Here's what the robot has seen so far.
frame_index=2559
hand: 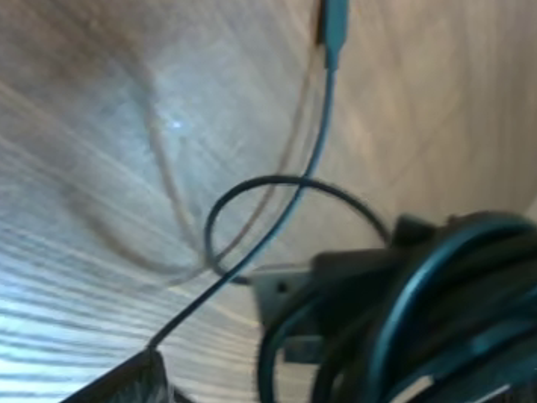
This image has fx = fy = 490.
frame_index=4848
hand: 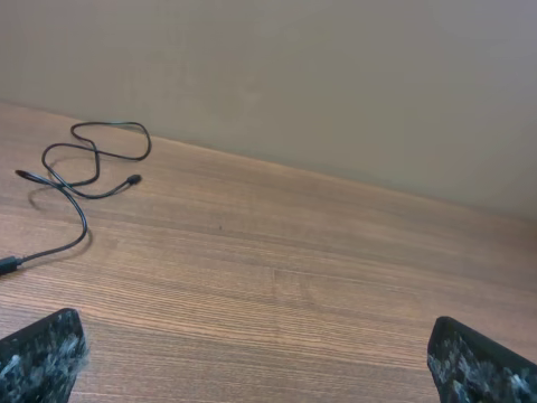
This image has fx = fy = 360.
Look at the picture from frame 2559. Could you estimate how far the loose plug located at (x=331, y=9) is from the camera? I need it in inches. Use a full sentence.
Looking through the camera, the loose plug located at (x=331, y=9) is about 8.4in away.
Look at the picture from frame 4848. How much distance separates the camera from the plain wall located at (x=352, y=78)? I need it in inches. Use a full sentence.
The plain wall located at (x=352, y=78) sits 23.2in from the camera.
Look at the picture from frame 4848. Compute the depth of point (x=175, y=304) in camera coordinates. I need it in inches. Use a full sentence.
Measured from the camera, point (x=175, y=304) is 12.5in away.
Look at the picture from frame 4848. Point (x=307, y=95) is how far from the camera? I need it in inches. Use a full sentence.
From where the picture was taken, point (x=307, y=95) is about 23.6in away.
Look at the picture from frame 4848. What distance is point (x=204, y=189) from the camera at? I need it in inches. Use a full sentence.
Point (x=204, y=189) sits 19.7in from the camera.
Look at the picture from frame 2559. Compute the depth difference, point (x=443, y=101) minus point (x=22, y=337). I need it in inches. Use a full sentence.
From the viewpoint, point (x=443, y=101) is farther than point (x=22, y=337) by approximately 5.4in.
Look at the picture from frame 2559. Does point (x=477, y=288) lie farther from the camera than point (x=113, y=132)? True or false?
False.
